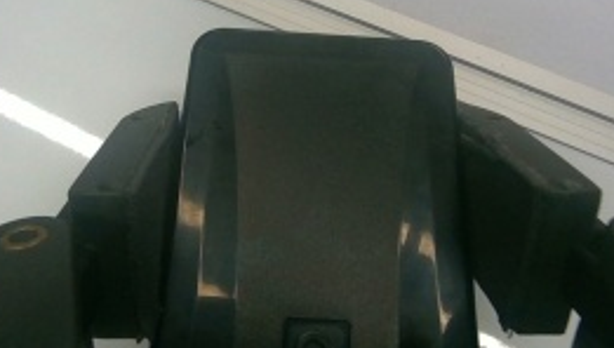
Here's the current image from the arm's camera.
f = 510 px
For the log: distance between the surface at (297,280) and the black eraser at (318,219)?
1 cm.
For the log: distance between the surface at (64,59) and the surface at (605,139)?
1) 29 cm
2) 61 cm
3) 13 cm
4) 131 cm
3
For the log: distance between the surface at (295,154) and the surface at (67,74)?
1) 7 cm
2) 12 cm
1
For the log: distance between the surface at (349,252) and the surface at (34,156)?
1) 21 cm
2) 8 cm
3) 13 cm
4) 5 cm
2
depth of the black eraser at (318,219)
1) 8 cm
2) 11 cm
1
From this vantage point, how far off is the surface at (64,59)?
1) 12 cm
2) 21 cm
1
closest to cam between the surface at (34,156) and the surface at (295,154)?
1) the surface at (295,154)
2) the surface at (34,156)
1
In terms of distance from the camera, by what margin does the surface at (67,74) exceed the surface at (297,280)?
5 cm.
